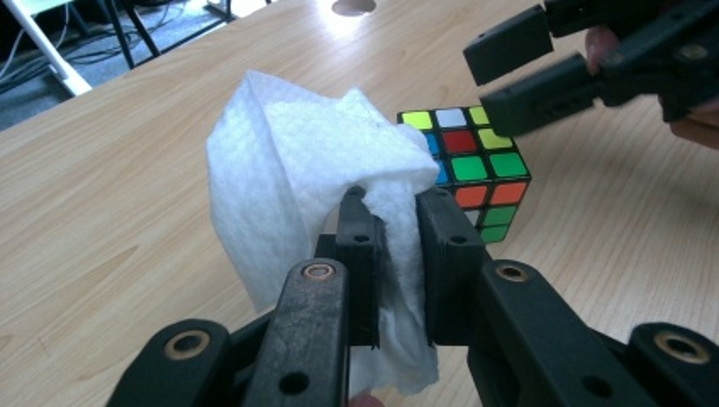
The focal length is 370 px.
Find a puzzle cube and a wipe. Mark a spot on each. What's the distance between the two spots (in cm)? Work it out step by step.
Puzzle cube: pixel (485, 177), depth ≈ 16.8 cm
Wipe: pixel (300, 144), depth ≈ 9.4 cm
Offset in the image plane ≈ 7.3 cm
Depth offset = 16.8 − 9.4 = 7.4 cm
Straight-line distance = √(offset in the image plane² + depth offset²) = √(7.3² + 7.4²) = 10.4 cm
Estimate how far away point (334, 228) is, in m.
0.095
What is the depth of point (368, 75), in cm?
32.2
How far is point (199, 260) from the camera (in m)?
0.215
